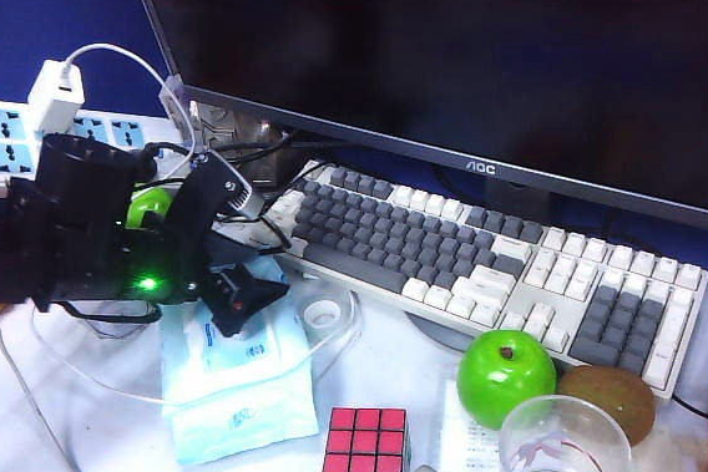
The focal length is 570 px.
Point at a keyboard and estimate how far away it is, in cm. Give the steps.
Position in the image: (473, 269)
Endpoints: (281, 198), (690, 336)
Span in pixels = sqrt((690 - 281)**2 + (336 - 198)**2) = 432 px
True span ~ 43.0 cm
Distance from the camera = focal length * true span / span in pixels = 570 * 43.0 / 432 = 56.7 cm
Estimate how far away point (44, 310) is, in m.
0.409
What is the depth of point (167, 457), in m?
0.482
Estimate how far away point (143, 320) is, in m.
0.545
